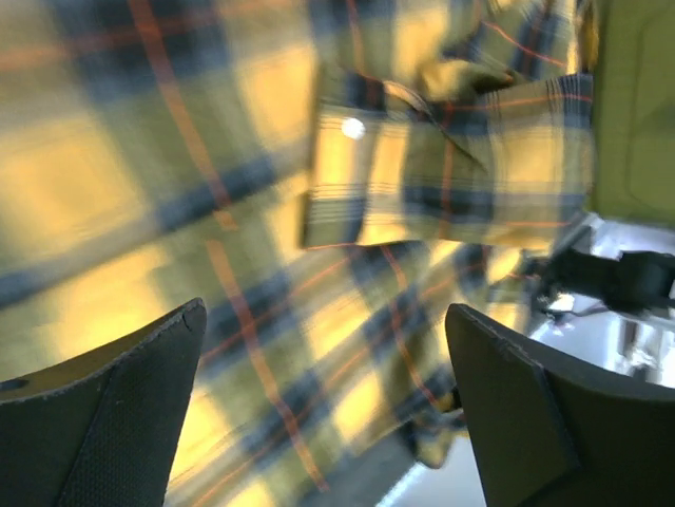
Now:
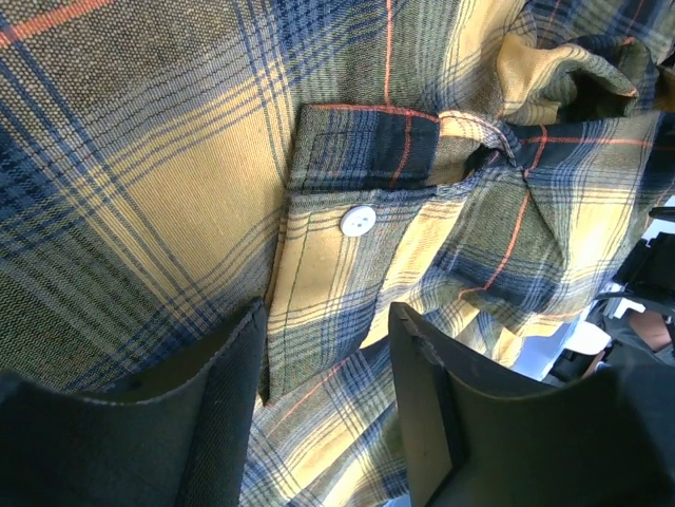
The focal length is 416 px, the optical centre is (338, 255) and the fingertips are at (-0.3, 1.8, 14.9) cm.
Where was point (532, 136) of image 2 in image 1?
[441, 106]
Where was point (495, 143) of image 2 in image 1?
[418, 106]
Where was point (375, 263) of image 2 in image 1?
[364, 163]
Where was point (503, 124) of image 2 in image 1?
[424, 98]
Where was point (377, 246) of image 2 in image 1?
[364, 151]
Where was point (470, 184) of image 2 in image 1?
[407, 115]
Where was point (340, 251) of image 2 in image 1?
[345, 148]
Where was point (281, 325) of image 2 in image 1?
[316, 195]
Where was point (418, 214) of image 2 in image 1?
[383, 133]
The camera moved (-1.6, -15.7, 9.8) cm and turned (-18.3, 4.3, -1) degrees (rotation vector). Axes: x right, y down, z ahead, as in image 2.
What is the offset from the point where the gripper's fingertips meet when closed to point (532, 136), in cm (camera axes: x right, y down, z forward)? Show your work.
Same point in image 1: (441, 106)
Lens distortion: small
Without the rotation = (441, 106) rotated by (18.3, -4.3, 1) degrees = (429, -63)
Shift in y = -63 − 136 = -199 px
Pixels from centre = -63 − 255 = -318 px
Depth = (focal length × move down − pixels from centre × move ahead) ÷ shift = (416 × (-15.7) − (-318) × 9.8) ÷ (-199) = (-6531.2 − (-3116.4)) ÷ (-199) = -3414.8 ÷ (-199) = 17.2 cm
Right of the camera = (x − centre x) × depth ÷ focal length = (532 − 338) × 17.2 ÷ 416 = 8.0 cm
Down from the camera = (y − centre y) × depth ÷ focal length = (136 − 255) × 17.2 ÷ 416 = -4.9 cm
Offset = (right, down, depth) − fingertips = (8.0, -4.9, 17.2) − (-0.3, 1.8, 14.9) = (8.3, -6.7, 2.3) cm
Would the fingertips close on that exact spot? no
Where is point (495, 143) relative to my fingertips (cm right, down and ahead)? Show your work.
Same point in image 1: (418, 106)
Lens distortion: small
Without the rotation = (418, 106) rotated by (18.3, -4.3, 1) degrees = (402, -65)
Shift in y = -65 − 143 = -208 px
Pixels from centre = -65 − 255 = -320 px
Depth = (focal length × move down − pixels from centre × move ahead) ÷ shift = (416 × (-15.7) − (-320) × 9.8) ÷ (-208) = (-6531.2 − (-3136)) ÷ (-208) = -3395.2 ÷ (-208) = 16.3 cm
Right of the camera = (x − centre x) × depth ÷ focal length = (495 − 338) × 16.3 ÷ 416 = 6.2 cm
Down from the camera = (y − centre y) × depth ÷ focal length = (143 − 255) × 16.3 ÷ 416 = -4.4 cm
Offset = (right, down, depth) − fingertips = (6.2, -4.4, 16.3) − (-0.3, 1.8, 14.9) = (6.5, -6.2, 1.4) cm
Would the fingertips close on that exact spot? no
